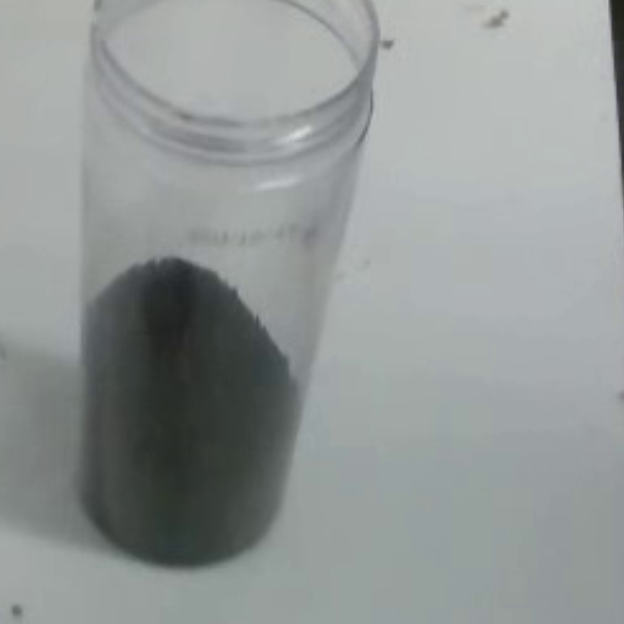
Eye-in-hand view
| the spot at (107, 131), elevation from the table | 6.3in |
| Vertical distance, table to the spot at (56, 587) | 0.0in |
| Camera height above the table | 15.7in |
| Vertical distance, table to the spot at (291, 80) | 6.4in |
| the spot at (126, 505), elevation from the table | 1.0in |
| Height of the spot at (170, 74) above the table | 6.4in |
